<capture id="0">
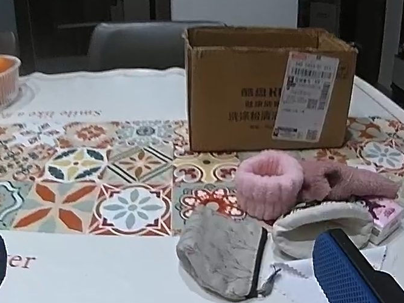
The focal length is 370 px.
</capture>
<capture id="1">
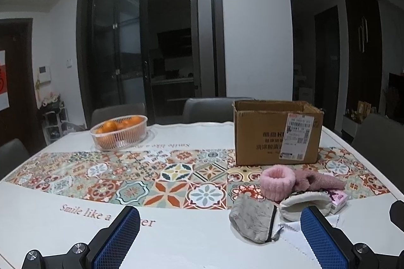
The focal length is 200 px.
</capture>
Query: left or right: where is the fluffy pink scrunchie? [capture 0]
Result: right
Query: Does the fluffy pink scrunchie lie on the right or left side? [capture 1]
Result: right
